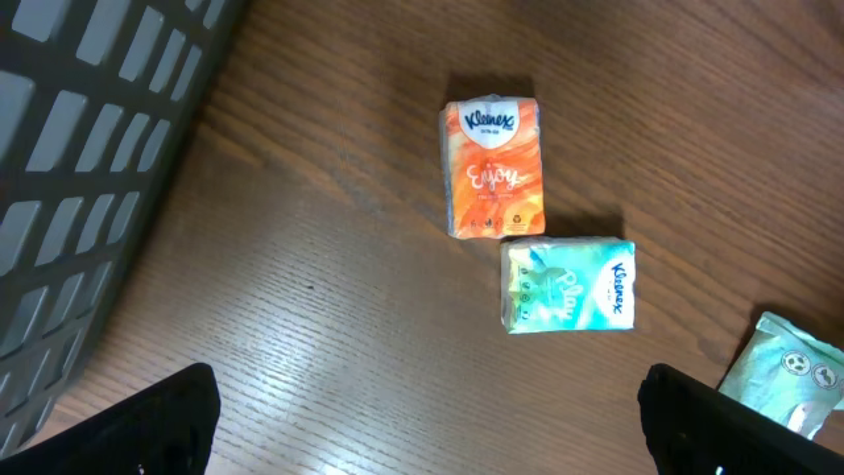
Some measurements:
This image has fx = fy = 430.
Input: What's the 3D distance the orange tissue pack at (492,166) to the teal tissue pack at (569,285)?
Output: 7.9 cm.
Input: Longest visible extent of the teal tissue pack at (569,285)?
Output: 7.4 cm.
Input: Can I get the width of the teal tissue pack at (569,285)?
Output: 5.2 cm.
